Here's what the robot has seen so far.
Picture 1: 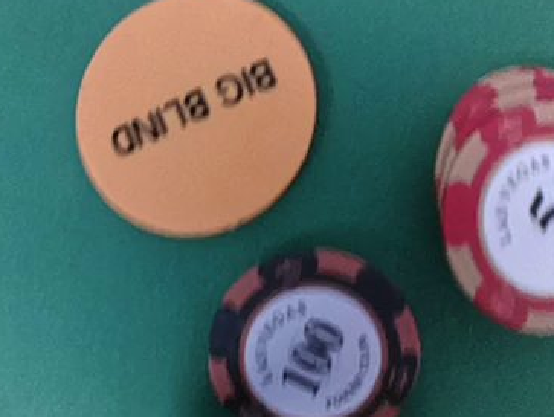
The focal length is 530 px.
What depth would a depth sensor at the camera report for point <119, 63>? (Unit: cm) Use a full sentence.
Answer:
The camera sees point <119, 63> at a depth of 10.2 cm.
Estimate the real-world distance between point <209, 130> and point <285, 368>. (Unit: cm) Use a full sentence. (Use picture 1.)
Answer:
Measured in 3D, the distance from point <209, 130> to point <285, 368> is 4.7 cm.
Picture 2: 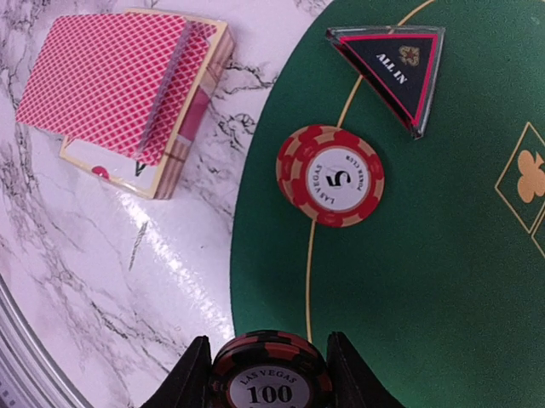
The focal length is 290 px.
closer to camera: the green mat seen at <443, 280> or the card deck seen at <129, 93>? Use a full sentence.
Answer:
Between the green mat seen at <443, 280> and the card deck seen at <129, 93>, the lens is nearest to the card deck.
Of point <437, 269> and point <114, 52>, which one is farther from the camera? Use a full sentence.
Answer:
Seen from the camera, of point <114, 52> and point <437, 269> the further one is point <437, 269>.
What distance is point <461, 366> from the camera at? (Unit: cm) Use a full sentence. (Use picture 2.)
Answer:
Point <461, 366> sits 13.1 cm from the camera.
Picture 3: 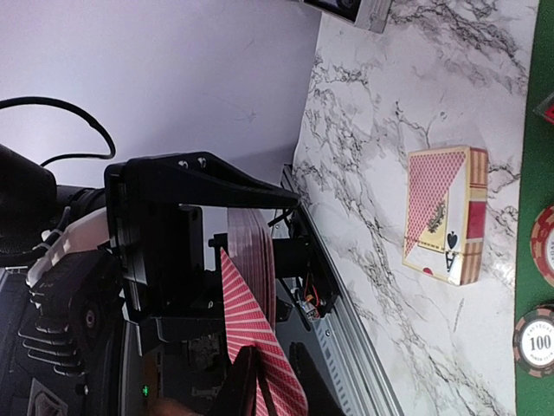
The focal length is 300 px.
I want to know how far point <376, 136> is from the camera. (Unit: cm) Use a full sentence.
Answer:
The picture puts point <376, 136> at a depth of 29.5 cm.
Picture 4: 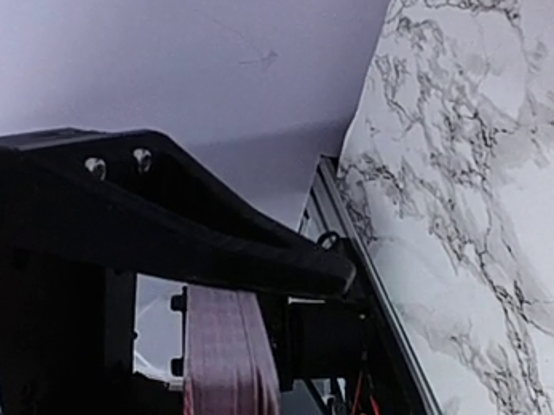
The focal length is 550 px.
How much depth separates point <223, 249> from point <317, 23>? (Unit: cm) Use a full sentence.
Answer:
Behind point <223, 249>, at a greater camera distance, sits point <317, 23>, by 39.6 cm.
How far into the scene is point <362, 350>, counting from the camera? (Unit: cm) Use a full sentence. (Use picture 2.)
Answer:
The camera sees point <362, 350> at a depth of 13.5 cm.
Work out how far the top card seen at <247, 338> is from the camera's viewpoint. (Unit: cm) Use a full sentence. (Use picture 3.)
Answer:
From the lens, the top card seen at <247, 338> is about 9.7 cm away.
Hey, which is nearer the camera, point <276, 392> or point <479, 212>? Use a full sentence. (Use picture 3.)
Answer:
Of point <276, 392> and point <479, 212>, nearest the camera position is point <276, 392>.
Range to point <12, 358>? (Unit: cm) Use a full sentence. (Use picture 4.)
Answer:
From the lens, point <12, 358> is about 12.4 cm away.
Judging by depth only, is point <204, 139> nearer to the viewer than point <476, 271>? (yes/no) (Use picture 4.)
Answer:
No
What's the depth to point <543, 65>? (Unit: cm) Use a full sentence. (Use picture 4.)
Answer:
Along the camera's viewing axis, point <543, 65> is 26.0 cm out.
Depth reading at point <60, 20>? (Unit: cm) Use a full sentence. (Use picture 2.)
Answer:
The distance between the lens and point <60, 20> is 11.2 cm.
